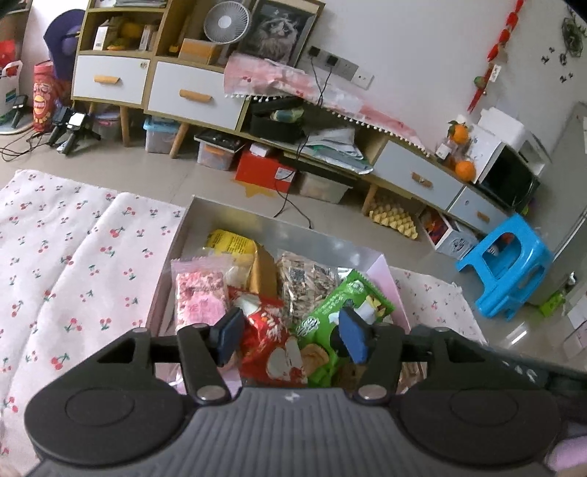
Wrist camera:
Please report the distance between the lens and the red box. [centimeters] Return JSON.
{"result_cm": 102.9}
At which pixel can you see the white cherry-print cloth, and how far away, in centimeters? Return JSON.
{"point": [73, 257], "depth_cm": 21.2}
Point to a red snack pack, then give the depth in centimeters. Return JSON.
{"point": [271, 344], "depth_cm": 16.9}
